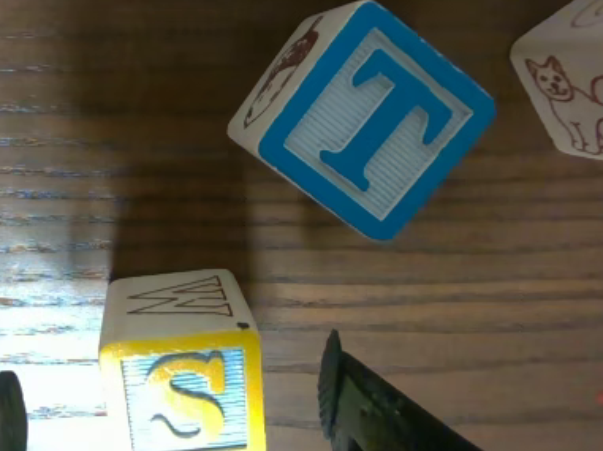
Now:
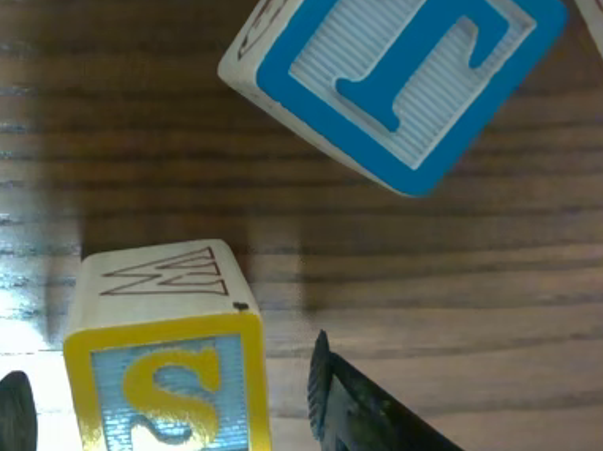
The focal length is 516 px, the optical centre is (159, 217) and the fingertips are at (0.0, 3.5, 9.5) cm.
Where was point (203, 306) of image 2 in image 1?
[212, 324]
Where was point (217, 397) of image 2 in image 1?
[223, 401]
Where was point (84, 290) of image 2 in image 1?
[113, 309]
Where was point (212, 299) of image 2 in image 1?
[220, 319]
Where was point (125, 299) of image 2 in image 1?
[148, 318]
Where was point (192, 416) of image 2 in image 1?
[201, 416]
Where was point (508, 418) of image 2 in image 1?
[475, 431]
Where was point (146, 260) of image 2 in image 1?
[164, 285]
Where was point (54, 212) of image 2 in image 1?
[87, 243]
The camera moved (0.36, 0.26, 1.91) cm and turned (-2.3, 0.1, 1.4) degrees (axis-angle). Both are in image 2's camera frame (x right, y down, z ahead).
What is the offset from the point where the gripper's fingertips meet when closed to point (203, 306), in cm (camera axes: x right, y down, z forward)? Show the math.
In image 1: (212, 324)
Lens distortion: small
With the camera's turn undone = (212, 324) rotated by (2.3, -0.1, -1.4) degrees = (213, 301)
Disparity in x = 213 − 203 = 10 px
Pixels from centre = 213 − 159 = 54 px
Depth = (focal length × move right − pixels from centre × move ahead) ÷ disparity = (516 × 0.36 − 54 × 1.91) ÷ 10 = (185.76 − 103.14) ÷ 10 = 82.62 ÷ 10 = 8.3 cm
Right of the camera = (x − centre x) × depth ÷ focal length = (203 − 159) × 8.3 ÷ 516 = 0.7 cm
Down from the camera = (y − centre y) × depth ÷ focal length = (306 − 217) × 8.3 ÷ 516 = 1.4 cm
Offset = (right, down, depth) − fingertips = (0.7, 1.4, 8.3) − (0.0, 3.5, 9.5) = (0.7, -2.1, -1.2) cm
Between the fingers? no
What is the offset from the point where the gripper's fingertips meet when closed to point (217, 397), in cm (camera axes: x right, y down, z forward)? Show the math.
In image 1: (223, 401)
Lens distortion: small
With the camera's turn undone = (223, 401) rotated by (2.3, -0.1, -1.4) degrees = (225, 376)
Disparity in y = 376 − 397 = -21 px
Pixels from centre = 376 − 217 = 159 px
Depth = (focal length × move down − pixels from centre × move ahead) ÷ disparity = (516 × 0.26 − 159 × 1.91) ÷ (-21) = (134.16 − 303.69) ÷ (-21) = -169.53 ÷ (-21) = 8.1 cm
Right of the camera = (x − centre x) × depth ÷ focal length = (217 − 159) × 8.1 ÷ 516 = 0.9 cm
Down from the camera = (y − centre y) × depth ÷ focal length = (397 − 217) × 8.1 ÷ 516 = 2.8 cm
Offset = (right, down, depth) − fingertips = (0.9, 2.8, 8.1) − (0.0, 3.5, 9.5) = (0.9, -0.7, -1.4) cm
Between the fingers? maybe
